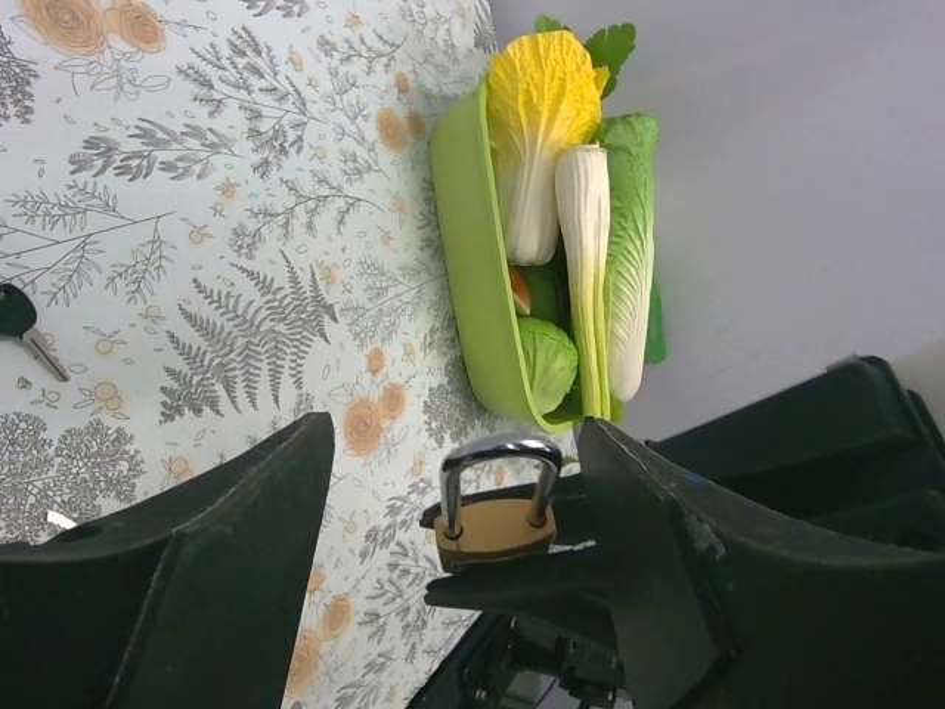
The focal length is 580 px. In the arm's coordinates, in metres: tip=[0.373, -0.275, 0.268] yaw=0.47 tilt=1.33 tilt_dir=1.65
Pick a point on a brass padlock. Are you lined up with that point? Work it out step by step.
Brass padlock: pixel (490, 531)
Where the gripper would land if lowered straight down: (43, 458)
Gap right in the image ≈ 0.011 m
Gap up in the image ≈ -0.026 m
Image right, in the arm's axes = (cos(yaw), sin(yaw)) = (cos(0.47), sin(0.47)) = (0.892, 0.453)
Image up, in the arm's axes = (-sin(yaw), cos(yaw)) = (-0.453, 0.892)
Move = gap right × image right + gap up × image up = 0.011 × (0.892, 0.453) + (-0.026) × (-0.453, 0.892) = (0.022, -0.018) m
New position = tip + move = (0.373, -0.275) + (0.022, -0.018) = (0.395, -0.293) m
Distance to move = √(0.022² + (-0.018)²) = 0.028 m
Lined up (within 0.02 m)? 0.028 ≥ 0.02, so no
